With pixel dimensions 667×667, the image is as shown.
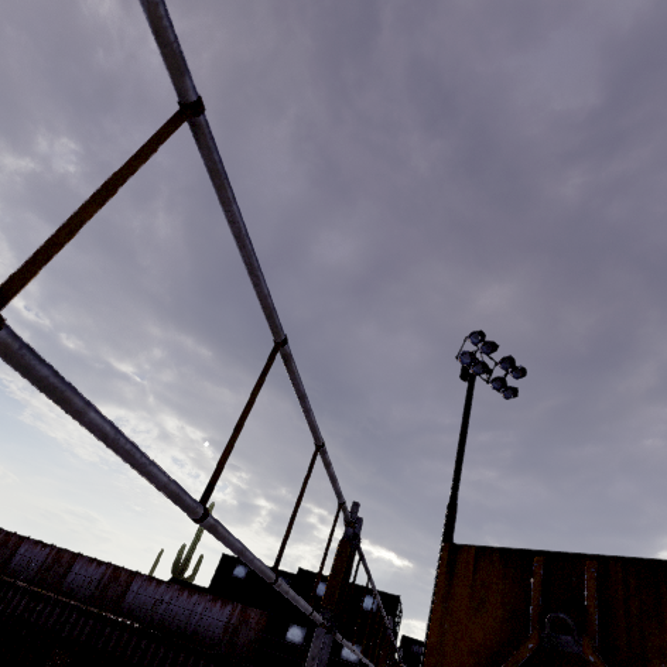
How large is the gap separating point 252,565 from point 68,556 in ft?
103

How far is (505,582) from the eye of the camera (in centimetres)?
300

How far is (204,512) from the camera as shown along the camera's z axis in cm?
96

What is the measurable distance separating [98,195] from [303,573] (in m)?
28.6

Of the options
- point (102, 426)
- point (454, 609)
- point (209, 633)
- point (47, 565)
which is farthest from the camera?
point (47, 565)

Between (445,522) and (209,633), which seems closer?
(445,522)

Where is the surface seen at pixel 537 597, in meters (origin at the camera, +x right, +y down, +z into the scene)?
(1.35, 1.73, 2.78)

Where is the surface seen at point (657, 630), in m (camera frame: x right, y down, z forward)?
(1.83, 1.67, 2.34)

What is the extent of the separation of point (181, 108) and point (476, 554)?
11.4ft

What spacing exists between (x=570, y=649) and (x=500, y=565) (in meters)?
0.65

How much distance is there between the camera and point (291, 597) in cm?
160

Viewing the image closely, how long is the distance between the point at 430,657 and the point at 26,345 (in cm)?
348

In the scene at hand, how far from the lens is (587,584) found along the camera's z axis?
2.66m

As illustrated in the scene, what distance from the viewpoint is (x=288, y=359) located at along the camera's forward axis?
132cm

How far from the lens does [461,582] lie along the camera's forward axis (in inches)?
126

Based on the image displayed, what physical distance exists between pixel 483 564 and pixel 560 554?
0.55 m

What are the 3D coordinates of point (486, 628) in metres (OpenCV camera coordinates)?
(1.05, 2.01, 2.88)

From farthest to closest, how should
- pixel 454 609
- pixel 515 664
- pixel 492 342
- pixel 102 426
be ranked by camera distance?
pixel 492 342
pixel 454 609
pixel 515 664
pixel 102 426

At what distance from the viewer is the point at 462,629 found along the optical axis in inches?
117

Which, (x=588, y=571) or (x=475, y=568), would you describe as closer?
(x=588, y=571)

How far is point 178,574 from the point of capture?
35.0 metres

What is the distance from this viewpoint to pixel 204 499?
38.7 inches

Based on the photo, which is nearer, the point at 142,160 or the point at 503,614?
the point at 142,160
